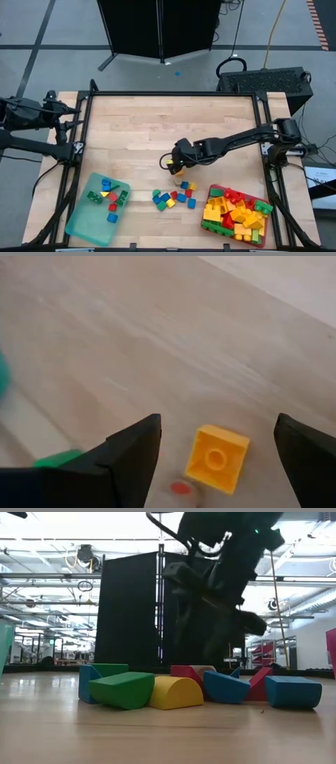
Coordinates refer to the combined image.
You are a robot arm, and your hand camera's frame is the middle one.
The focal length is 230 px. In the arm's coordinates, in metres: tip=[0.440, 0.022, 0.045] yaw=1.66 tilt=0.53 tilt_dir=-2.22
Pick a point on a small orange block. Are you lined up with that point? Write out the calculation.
Small orange block: at (218, 457)
Where the gripper would land: (242, 409)
Offset right in the image ~ -0.012 m
Offset up in the image ~ -0.029 m
Image right, in the arm's axes = (cos(yaw), sin(yaw)) = (cos(1.66), sin(1.66)) = (-0.089, 0.996)
Image up, in the arm's axes = (-sin(yaw), cos(yaw)) = (-0.996, -0.089)
Move = offset right * image right + offset up * image up = -0.012 * (-0.089, 0.996) + (-0.029) * (-0.996, -0.089) = (0.030, -0.009) m
Target = tip + move = (0.440, 0.022) + (0.030, -0.009) = (0.470, 0.013) m
Distance to move = sqrt(0.030**2 + (-0.009)**2) = 0.031 m
Lined up (within 0.02 m)? 0.031 >= 0.02, so no
